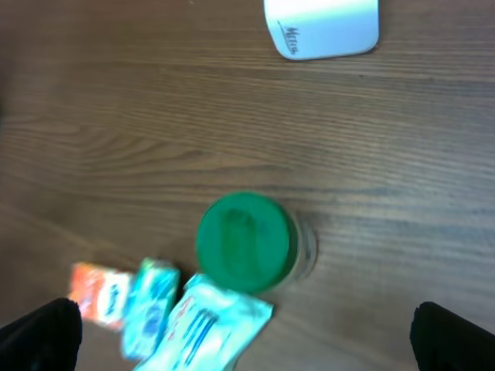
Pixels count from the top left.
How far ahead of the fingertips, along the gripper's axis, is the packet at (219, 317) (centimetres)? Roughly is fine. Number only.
14
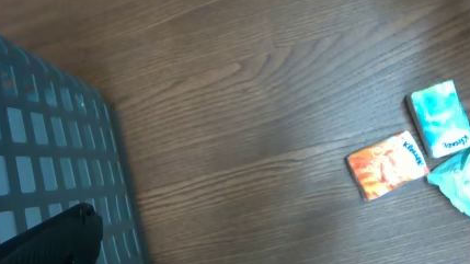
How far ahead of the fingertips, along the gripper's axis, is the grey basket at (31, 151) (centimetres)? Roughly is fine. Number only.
14
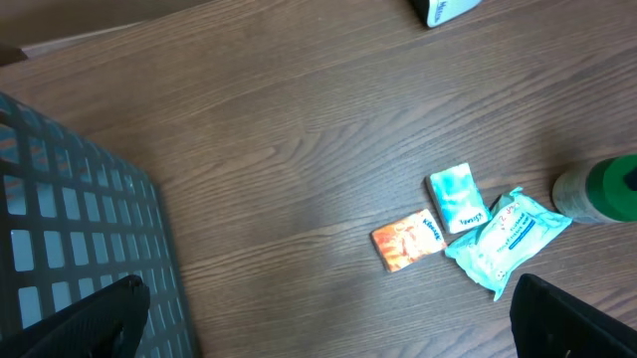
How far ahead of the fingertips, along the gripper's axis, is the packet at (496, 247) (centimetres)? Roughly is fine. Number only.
23
